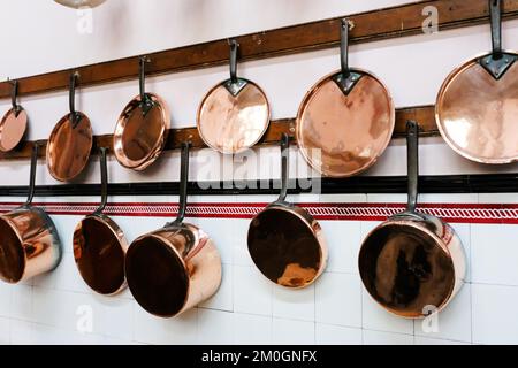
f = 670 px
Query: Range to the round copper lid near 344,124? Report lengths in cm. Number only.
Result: 147
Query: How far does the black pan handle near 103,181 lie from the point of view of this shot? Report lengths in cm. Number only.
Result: 174
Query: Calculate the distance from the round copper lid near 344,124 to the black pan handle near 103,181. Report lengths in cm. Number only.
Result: 66
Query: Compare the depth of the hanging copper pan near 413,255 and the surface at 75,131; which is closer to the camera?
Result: hanging copper pan near 413,255
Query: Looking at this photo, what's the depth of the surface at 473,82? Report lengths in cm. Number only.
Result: 136
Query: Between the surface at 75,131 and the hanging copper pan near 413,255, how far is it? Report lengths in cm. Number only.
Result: 98
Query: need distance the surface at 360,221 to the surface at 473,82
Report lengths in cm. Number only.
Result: 37
